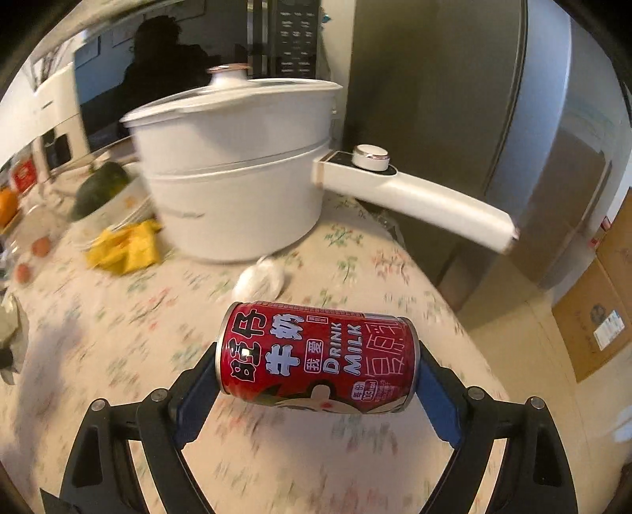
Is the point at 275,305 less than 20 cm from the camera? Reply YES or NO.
YES
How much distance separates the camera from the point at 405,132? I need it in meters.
0.392 m
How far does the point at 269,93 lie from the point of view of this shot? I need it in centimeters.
12.3 cm
